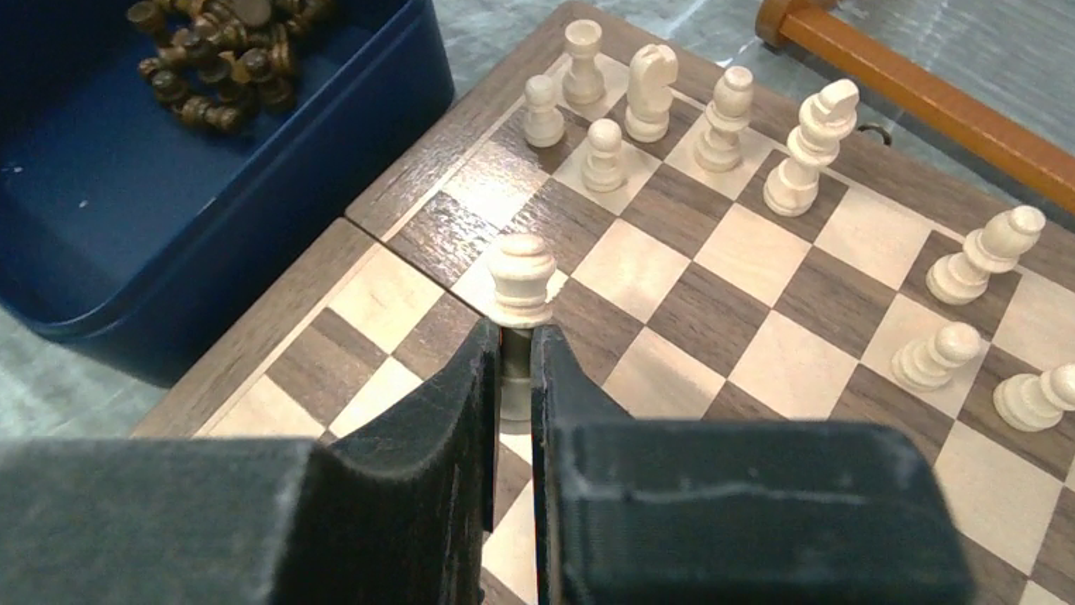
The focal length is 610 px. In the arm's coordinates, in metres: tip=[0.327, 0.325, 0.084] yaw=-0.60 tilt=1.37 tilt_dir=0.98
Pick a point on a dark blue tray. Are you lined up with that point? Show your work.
Dark blue tray: pixel (124, 224)
Going straight down, the gripper lands at: (521, 340)
Error right in the picture ~ -0.181 m
Error up in the picture ~ 0.086 m
Picture right, in the arm's axes = (cos(yaw), sin(yaw)) = (cos(-0.60), sin(-0.60)) = (0.825, -0.565)
Picture up, in the arm's axes = (-sin(yaw), cos(yaw)) = (0.565, 0.825)
Move = error right * picture right + error up * picture up = -0.181 * (0.825, -0.565) + 0.086 * (0.565, 0.825) = (-0.101, 0.173) m
Goal = tip + move = (0.327, 0.325) + (-0.101, 0.173) = (0.226, 0.498) m
Distance to move = sqrt((-0.101)**2 + 0.173**2) = 0.200 m
Lined up (within 0.02 m)? 0.200 >= 0.02, so no
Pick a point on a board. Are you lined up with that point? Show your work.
Board: pixel (738, 312)
Going straight down, the gripper lands at: (521, 340)
Error right in the picture ~ 0.067 m
Error up in the picture ~ 0.028 m
Picture right, in the arm's axes = (cos(yaw), sin(yaw)) = (cos(-0.60), sin(-0.60)) = (0.825, -0.565)
Picture up, in the arm's axes = (-sin(yaw), cos(yaw)) = (0.565, 0.825)
Move = error right * picture right + error up * picture up = 0.067 * (0.825, -0.565) + 0.028 * (0.565, 0.825) = (0.071, -0.015) m
Goal = tip + move = (0.327, 0.325) + (0.071, -0.015) = (0.398, 0.310) m
Distance to move = sqrt(0.071**2 + (-0.015)**2) = 0.073 m
Lined up (within 0.02 m)? 0.073 >= 0.02, so no
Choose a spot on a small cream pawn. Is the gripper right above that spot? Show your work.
Small cream pawn: pixel (1033, 396)
Going straight down, the gripper lands at: (521, 340)
Error right in the picture ~ 0.144 m
Error up in the picture ~ -0.005 m
Picture right, in the arm's axes = (cos(yaw), sin(yaw)) = (cos(-0.60), sin(-0.60)) = (0.825, -0.565)
Picture up, in the arm's axes = (-sin(yaw), cos(yaw)) = (0.565, 0.825)
Move = error right * picture right + error up * picture up = 0.144 * (0.825, -0.565) + (-0.005) * (0.565, 0.825) = (0.116, -0.085) m
Goal = tip + move = (0.327, 0.325) + (0.116, -0.085) = (0.443, 0.240) m
Distance to move = sqrt(0.116**2 + (-0.085)**2) = 0.144 m
Lined up (within 0.02 m)? 0.144 >= 0.02, so no
